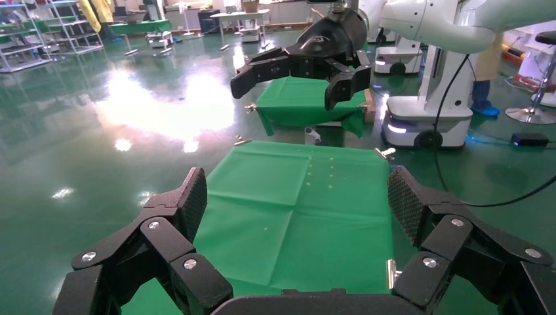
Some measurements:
the spot at (505, 170) z distance from camera:
1.94 meters
camera depth of the spot at (371, 123):
2.66 meters
the spot at (164, 126) distance from lens:
2.84 meters
the spot at (413, 134) z distance from camera:
2.13 meters
larger camera distance the spot at (150, 157) or the spot at (44, 125):
the spot at (44, 125)
the spot at (174, 175) camera distance:
2.16 meters
